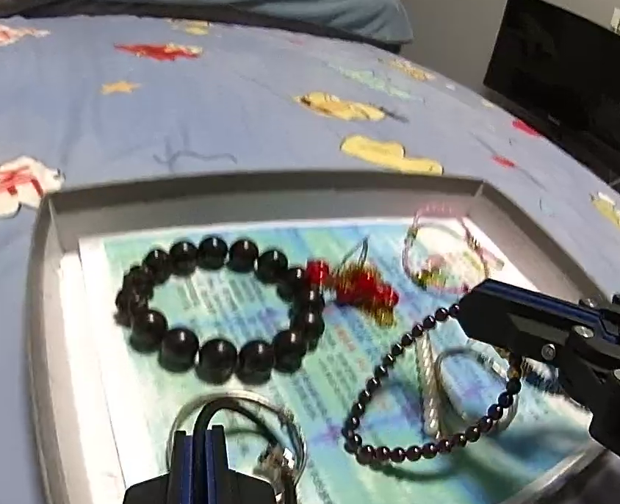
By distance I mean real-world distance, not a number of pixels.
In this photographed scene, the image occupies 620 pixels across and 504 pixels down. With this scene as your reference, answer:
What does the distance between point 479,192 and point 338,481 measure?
251 mm

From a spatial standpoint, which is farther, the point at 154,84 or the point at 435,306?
the point at 154,84

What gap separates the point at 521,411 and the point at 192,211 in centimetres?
19.1

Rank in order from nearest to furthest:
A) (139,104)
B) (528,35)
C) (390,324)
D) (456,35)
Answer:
1. (390,324)
2. (139,104)
3. (528,35)
4. (456,35)

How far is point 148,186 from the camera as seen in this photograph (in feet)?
0.675

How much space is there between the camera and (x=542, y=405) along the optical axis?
20.1cm

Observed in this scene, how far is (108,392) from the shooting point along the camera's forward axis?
0.461 feet

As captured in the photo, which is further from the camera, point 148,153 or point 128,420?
point 148,153

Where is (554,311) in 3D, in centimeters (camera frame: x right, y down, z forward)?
(8.4, 1.6, 13.8)

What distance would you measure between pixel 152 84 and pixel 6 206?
28.2 centimetres

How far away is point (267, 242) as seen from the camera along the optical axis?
0.778 ft

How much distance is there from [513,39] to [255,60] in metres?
1.351

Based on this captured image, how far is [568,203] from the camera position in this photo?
0.516 m

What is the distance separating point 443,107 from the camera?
714mm

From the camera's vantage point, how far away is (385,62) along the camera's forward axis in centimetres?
95.8

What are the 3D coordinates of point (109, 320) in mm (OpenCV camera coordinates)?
(-80, 26, 167)

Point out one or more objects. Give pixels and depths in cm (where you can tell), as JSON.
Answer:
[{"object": "grey tray", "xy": [46, 363], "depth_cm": 12.0}, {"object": "thin black cord bracelet", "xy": [236, 418]}, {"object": "large black bead bracelet", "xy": [222, 355]}, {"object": "dark TV", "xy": [574, 84]}]

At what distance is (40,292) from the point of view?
5.66 inches
